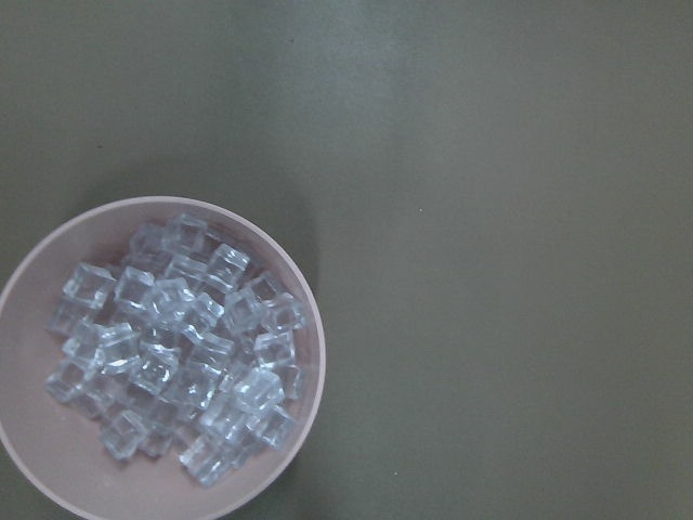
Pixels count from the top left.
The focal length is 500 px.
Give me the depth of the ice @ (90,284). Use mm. 332 mm.
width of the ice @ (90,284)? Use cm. 2.5 cm.
